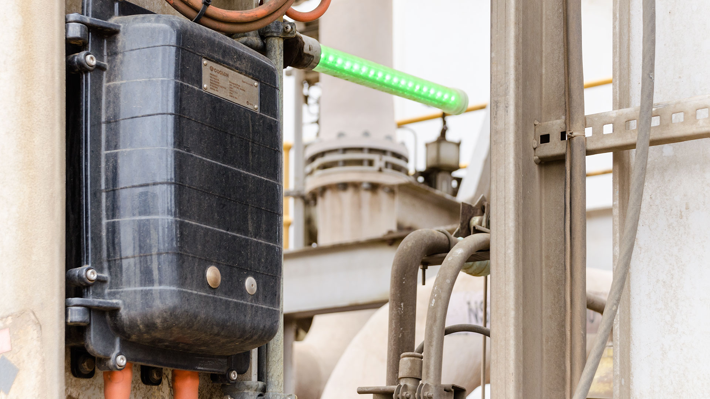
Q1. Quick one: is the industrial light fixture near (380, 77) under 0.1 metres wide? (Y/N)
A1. Y

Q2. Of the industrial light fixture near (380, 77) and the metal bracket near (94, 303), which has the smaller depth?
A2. The metal bracket

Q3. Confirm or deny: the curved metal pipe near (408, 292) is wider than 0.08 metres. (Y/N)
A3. N

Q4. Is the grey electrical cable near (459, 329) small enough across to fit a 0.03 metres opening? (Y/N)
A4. Y

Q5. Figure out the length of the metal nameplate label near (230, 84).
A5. 0.09 metres

